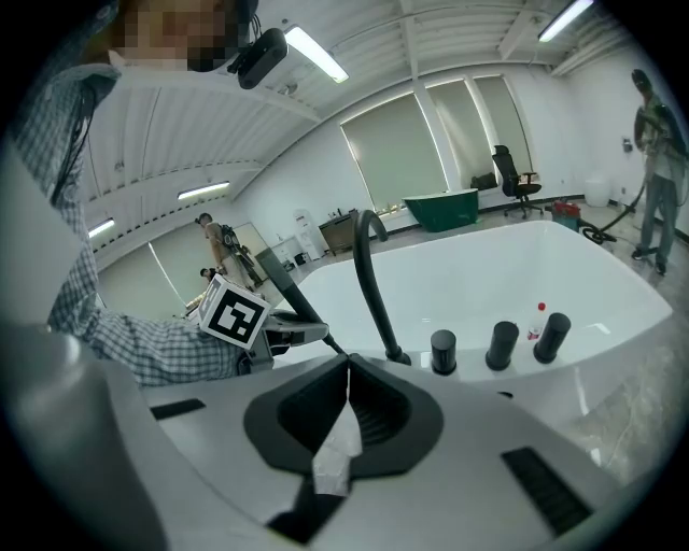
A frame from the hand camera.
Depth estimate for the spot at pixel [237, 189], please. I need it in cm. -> 385 cm
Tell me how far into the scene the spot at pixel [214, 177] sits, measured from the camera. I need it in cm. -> 273 cm
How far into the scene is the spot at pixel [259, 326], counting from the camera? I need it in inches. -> 7 in
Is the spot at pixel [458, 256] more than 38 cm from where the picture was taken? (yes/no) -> yes
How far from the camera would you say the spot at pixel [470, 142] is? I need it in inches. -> 80 in
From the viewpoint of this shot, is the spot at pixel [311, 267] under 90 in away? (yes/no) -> no
